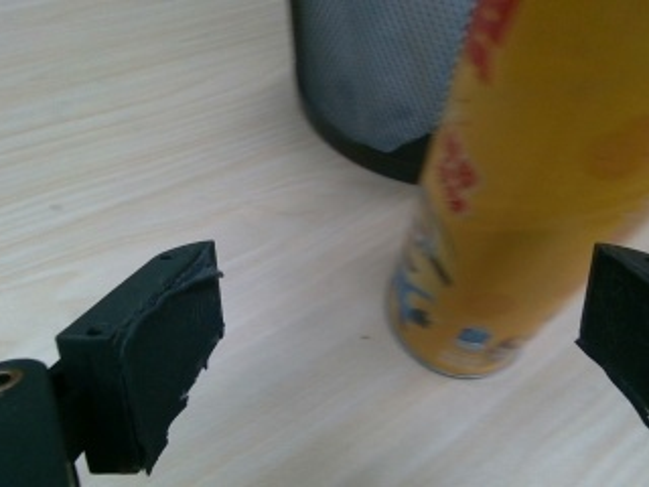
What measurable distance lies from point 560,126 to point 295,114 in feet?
0.707

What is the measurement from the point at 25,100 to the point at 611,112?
1.043 feet

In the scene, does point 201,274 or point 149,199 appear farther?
point 149,199

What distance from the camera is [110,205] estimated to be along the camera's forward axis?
23.7 centimetres

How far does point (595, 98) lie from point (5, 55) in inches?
14.22

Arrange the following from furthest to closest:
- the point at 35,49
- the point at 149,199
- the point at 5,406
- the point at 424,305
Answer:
the point at 35,49 → the point at 149,199 → the point at 424,305 → the point at 5,406

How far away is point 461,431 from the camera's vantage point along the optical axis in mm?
173

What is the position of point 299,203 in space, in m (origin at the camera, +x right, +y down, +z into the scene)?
(-0.013, -0.021, 0.241)

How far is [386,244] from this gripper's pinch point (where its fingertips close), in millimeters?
115

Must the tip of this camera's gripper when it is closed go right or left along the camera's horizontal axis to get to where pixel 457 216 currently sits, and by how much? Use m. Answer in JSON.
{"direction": "right", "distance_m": 0.018}

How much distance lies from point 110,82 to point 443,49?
8.66 inches

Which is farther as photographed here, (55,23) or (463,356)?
(55,23)

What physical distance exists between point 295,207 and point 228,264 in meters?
0.048

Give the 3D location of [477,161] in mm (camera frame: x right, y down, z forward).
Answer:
(39, -21, 109)

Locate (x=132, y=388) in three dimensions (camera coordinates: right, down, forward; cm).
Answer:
(-2.8, 2.1, 6.7)

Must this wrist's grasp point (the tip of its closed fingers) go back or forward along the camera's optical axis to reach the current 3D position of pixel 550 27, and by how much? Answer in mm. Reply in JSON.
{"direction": "back", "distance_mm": 34}

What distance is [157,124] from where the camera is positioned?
0.275 m

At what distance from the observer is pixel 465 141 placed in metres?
0.110

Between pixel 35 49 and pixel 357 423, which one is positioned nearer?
pixel 357 423

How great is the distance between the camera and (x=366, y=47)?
0.207 metres

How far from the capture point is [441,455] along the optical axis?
16.7 centimetres

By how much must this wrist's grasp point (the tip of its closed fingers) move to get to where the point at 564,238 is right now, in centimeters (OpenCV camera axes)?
(4.3, -0.9, -0.2)

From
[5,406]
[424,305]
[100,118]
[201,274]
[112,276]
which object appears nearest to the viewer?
[5,406]

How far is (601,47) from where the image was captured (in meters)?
0.075

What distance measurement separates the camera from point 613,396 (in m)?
0.180

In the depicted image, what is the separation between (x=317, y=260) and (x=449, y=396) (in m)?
0.088

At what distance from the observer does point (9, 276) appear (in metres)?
0.211
